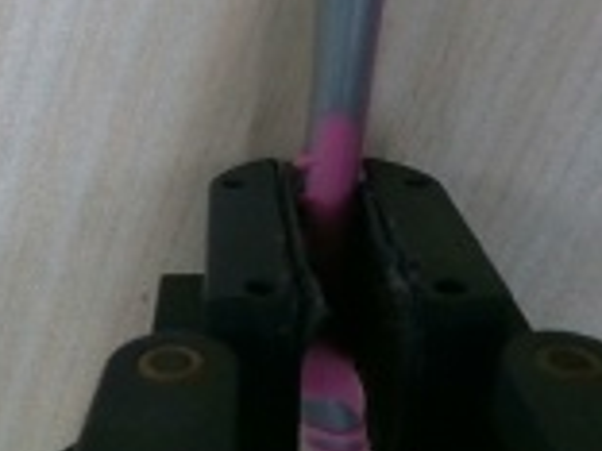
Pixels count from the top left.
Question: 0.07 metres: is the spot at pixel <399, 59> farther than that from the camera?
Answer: yes

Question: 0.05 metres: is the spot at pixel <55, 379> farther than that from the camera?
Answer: yes

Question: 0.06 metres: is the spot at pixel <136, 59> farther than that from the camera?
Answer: yes

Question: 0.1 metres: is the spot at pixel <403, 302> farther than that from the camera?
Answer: no

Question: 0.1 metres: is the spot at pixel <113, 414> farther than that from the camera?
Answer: no

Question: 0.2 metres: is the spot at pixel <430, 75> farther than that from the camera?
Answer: no

